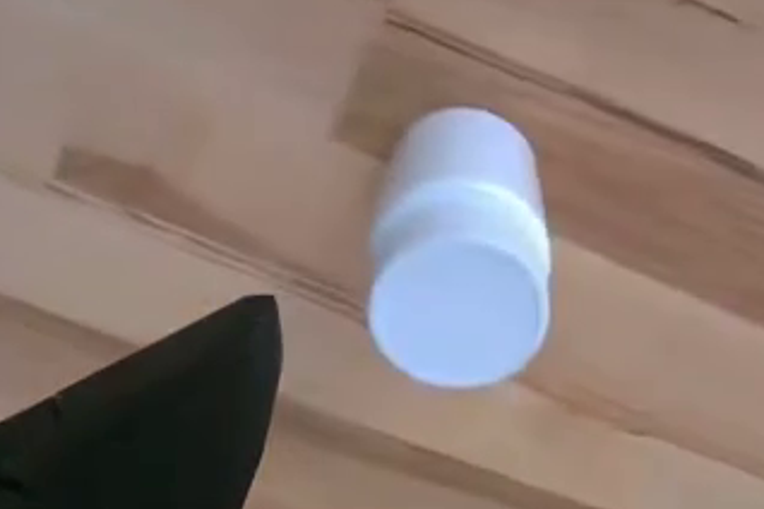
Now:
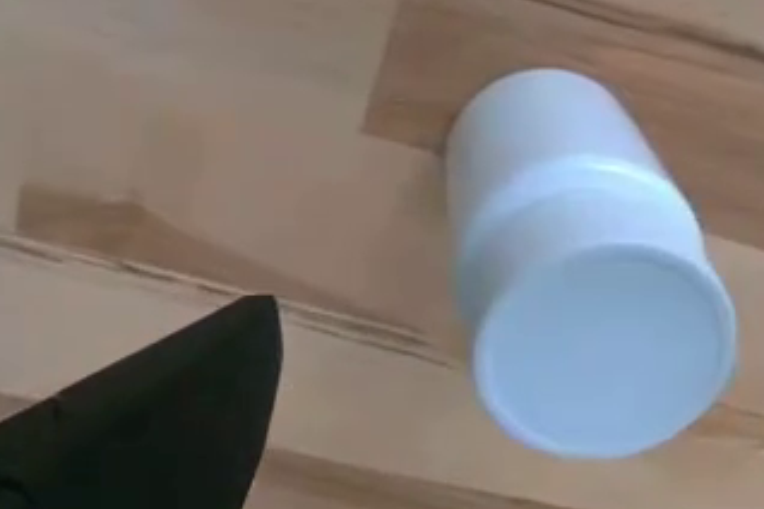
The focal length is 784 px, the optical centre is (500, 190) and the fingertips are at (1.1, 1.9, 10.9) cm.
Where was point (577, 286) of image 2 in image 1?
[443, 267]
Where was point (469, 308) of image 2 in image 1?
[371, 274]
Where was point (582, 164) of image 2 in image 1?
[465, 183]
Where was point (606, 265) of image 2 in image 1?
[462, 254]
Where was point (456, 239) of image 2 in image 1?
[373, 225]
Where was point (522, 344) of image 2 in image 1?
[403, 301]
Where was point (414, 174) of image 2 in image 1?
[361, 173]
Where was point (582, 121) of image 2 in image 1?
[483, 152]
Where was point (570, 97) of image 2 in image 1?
[481, 133]
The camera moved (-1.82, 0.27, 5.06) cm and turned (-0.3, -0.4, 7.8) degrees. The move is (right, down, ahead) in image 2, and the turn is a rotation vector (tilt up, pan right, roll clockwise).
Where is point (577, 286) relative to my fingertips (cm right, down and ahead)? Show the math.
Match in image 1: (443, 267)
Lens distortion: small
Without the rotation = (443, 267) rotated by (0.3, 0.4, -7.8) degrees = (459, 269)
Parallax in x = 459 - 577 = -118 px
Pixels from centre = 459 - 500 = -41 px
Depth = (focal length * move right - pixels from centre * move ahead) / parallax = (784 * (-1.82) - (-41) * 5.06) / (-118) = (-1426.88 - (-207.46)) / (-118) = -1219.42 / (-118) = 10.3 cm
Right of the camera = (x - centre x) * depth / focal length = (577 - 500) * 10.3 / 784 = 1.0 cm
Down from the camera = (y - centre y) * depth / focal length = (286 - 190) * 10.3 / 784 = 1.3 cm
From the fingertips = (right, down, depth) - fingertips = (1.0, 1.3, 10.3) - (1.1, 1.9, 10.9) = (-0.1, -0.6, -0.6) cm
Is that point where the fingertips would close? yes
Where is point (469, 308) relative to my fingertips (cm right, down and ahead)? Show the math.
Match in image 1: (371, 274)
Lens distortion: small
Without the rotation = (371, 274) rotated by (0.3, 0.4, -7.8) degrees = (389, 286)
Parallax in x = 389 - 469 = -80 px
Pixels from centre = 389 - 500 = -111 px
Depth = (focal length * move right - pixels from centre * move ahead) / parallax = (784 * (-1.82) - (-111) * 5.06) / (-80) = (-1426.88 - (-561.66)) / (-80) = -865.22 / (-80) = 10.8 cm
Right of the camera = (x - centre x) * depth / focal length = (469 - 500) * 10.8 / 784 = -0.4 cm
Down from the camera = (y - centre y) * depth / focal length = (308 - 190) * 10.8 / 784 = 1.6 cm
From the fingertips = (right, down, depth) - fingertips = (-0.4, 1.6, 10.8) - (1.1, 1.9, 10.9) = (-1.5, -0.3, -0.1) cm
Is that point where the fingertips would close? yes
